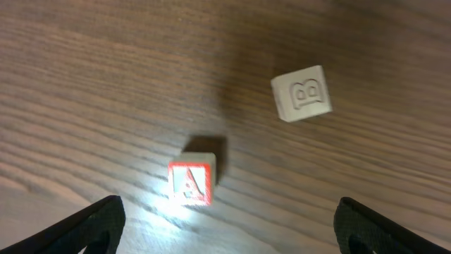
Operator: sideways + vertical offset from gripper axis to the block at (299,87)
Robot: In the wrist camera view, aligning the jaws with the block at (299,87) takes a move of 47 mm right and 30 mm up.
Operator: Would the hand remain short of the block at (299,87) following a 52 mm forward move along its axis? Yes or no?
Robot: yes
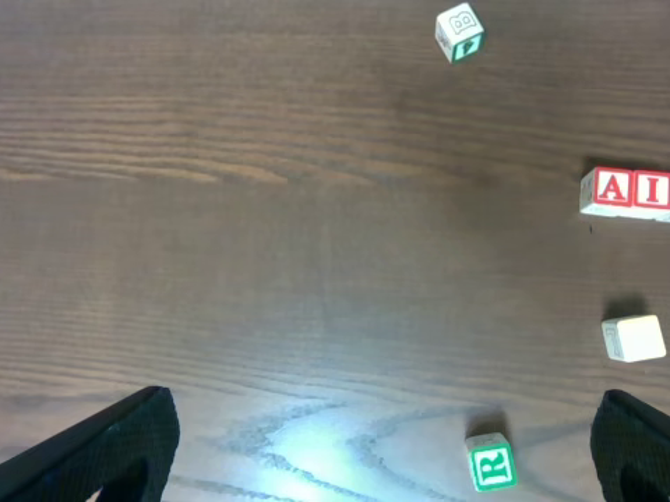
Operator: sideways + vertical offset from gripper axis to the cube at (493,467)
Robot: In the wrist camera view, aligning the jaws with the cube at (493,467) takes a move of 80 mm right and 204 mm down.
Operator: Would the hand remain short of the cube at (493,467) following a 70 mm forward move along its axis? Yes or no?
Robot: yes
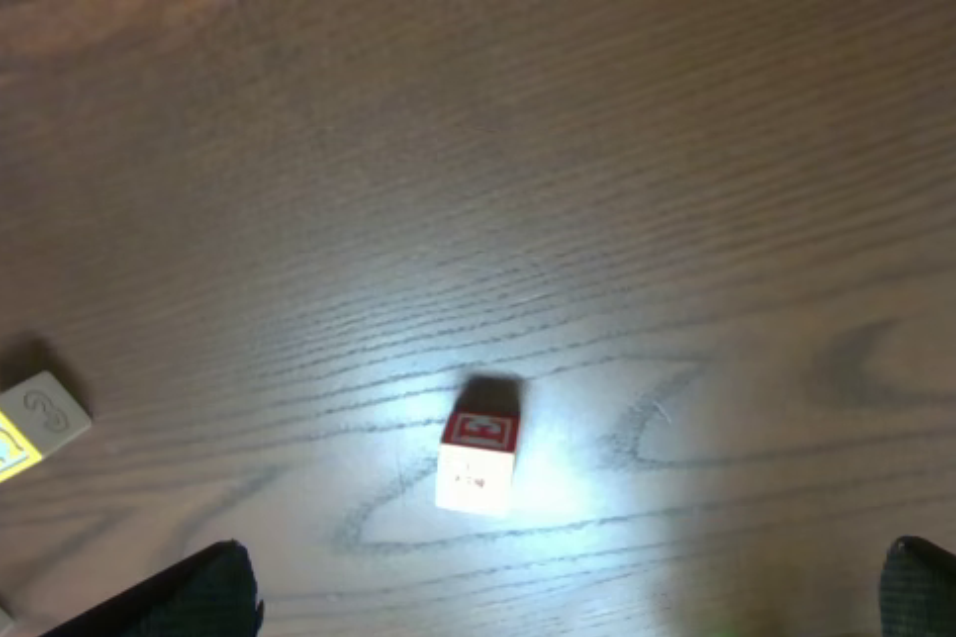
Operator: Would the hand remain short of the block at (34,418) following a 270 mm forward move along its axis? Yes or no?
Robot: no
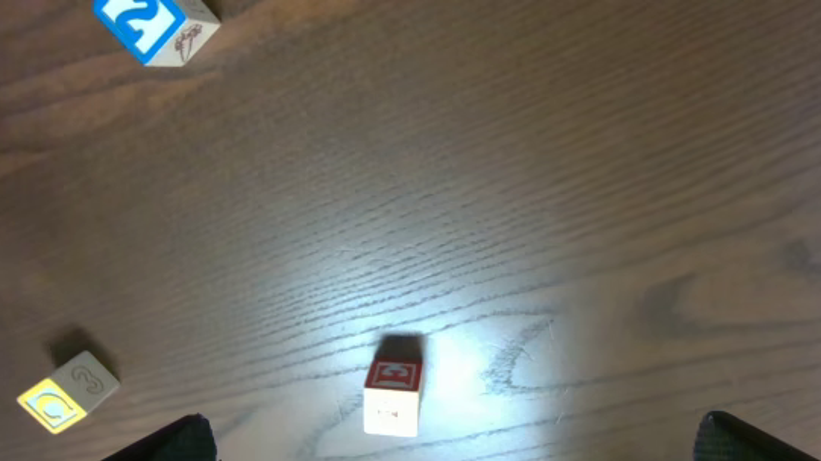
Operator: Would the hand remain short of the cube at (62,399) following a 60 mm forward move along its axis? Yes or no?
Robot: yes
